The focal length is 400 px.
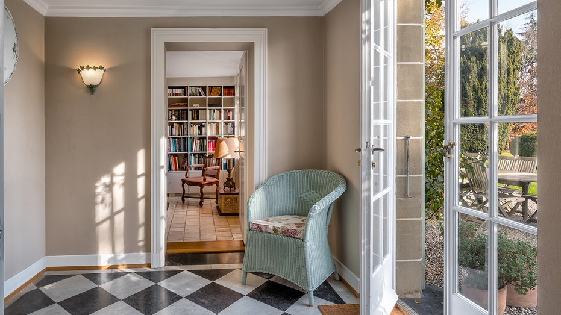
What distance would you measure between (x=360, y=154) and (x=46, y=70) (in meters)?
2.96

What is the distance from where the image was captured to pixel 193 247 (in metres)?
4.28

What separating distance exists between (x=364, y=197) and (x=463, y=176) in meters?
0.67

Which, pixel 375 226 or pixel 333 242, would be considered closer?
pixel 375 226

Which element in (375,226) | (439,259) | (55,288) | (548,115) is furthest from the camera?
(439,259)

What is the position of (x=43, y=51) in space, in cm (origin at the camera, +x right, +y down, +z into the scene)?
(-212, -95, 361)

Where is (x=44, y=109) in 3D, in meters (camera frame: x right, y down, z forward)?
(-2.14, -0.43, 3.64)

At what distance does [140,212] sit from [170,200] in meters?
3.87

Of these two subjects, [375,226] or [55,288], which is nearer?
[375,226]

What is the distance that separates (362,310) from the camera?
2406 mm

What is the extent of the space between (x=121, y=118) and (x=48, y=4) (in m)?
1.15

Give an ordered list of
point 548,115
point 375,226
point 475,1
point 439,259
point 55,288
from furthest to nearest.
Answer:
point 439,259 → point 55,288 → point 375,226 → point 475,1 → point 548,115

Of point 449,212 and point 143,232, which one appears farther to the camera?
point 143,232

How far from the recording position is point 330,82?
3.66m

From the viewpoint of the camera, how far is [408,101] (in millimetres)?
2881

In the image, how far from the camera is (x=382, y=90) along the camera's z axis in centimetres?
257

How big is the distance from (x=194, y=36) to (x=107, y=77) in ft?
2.90

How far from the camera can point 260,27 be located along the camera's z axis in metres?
3.81

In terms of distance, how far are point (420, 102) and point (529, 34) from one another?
1416 mm

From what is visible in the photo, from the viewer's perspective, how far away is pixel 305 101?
3.87 metres

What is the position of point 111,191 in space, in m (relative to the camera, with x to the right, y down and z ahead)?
(-1.57, 0.32, 3.73)

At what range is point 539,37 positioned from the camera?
44.2 inches

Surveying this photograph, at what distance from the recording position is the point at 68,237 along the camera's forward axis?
371 centimetres
